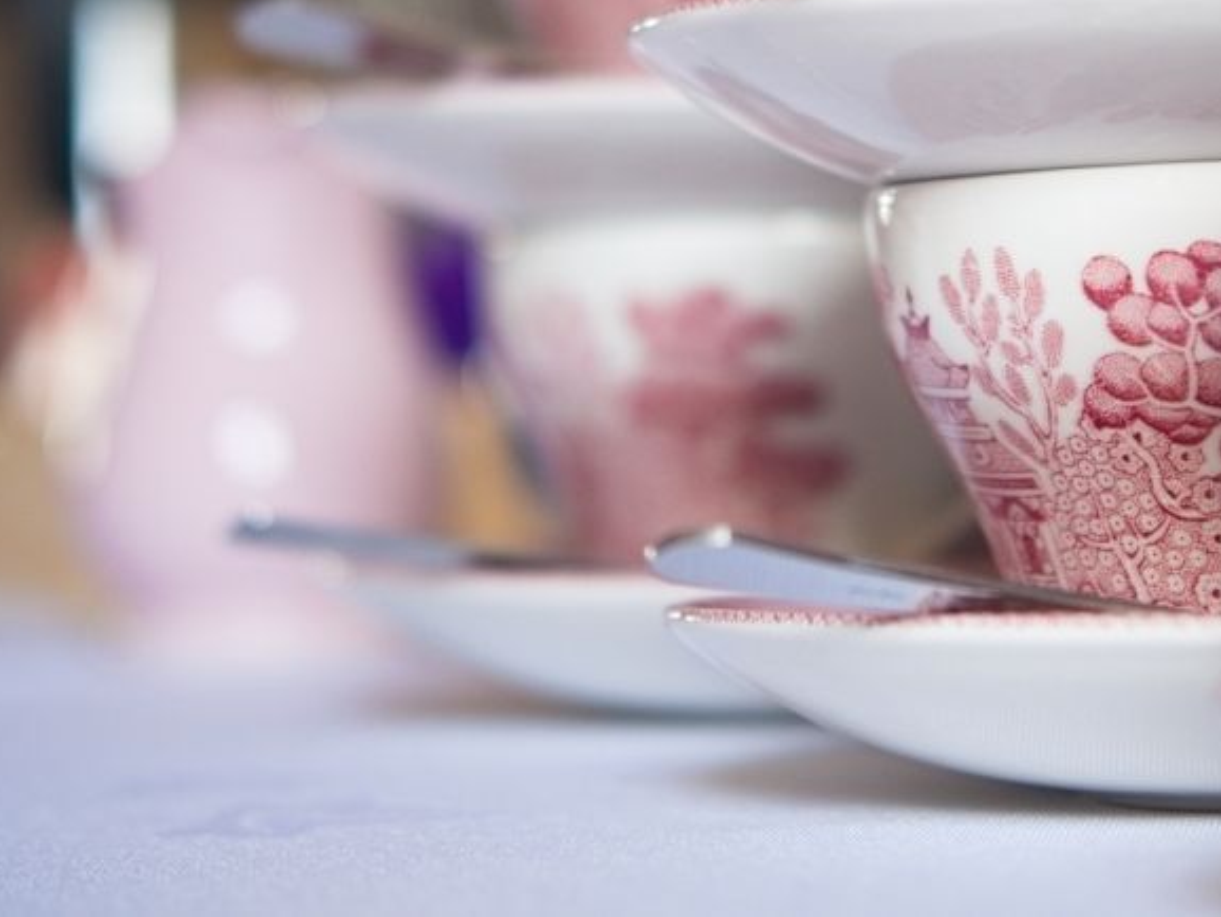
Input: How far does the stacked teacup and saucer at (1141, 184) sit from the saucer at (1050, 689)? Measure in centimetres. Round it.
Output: ~6 cm.
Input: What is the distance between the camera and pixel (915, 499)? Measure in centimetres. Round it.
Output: ~68 cm.
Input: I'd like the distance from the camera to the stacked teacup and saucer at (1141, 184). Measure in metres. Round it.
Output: ~0.56 m.
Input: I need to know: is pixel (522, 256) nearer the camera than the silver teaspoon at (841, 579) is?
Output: No.
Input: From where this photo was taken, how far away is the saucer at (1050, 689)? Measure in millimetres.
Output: ~536 mm.
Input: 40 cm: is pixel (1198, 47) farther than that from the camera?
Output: Yes.
